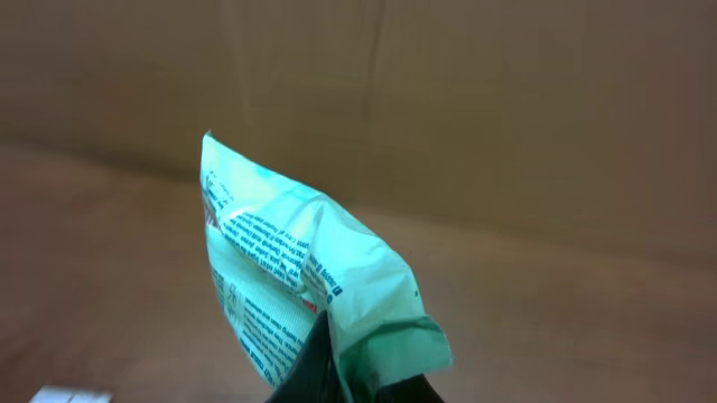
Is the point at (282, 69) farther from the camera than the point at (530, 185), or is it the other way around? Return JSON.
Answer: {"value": "point at (530, 185)"}
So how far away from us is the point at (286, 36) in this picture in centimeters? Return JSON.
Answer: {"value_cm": 35.4}
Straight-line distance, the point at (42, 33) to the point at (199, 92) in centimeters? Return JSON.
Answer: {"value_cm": 16.8}
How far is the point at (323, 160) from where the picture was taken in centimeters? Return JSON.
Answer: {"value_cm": 49.9}
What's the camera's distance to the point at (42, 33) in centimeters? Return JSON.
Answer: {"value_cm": 38.9}
